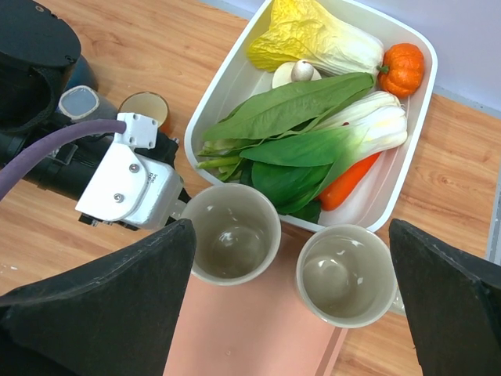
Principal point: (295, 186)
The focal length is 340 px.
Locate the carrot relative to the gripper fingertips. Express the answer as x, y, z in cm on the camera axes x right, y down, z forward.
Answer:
(6.4, -1.3, 30.2)
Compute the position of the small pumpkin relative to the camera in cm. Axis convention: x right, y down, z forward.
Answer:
(15.6, -17.0, 49.0)
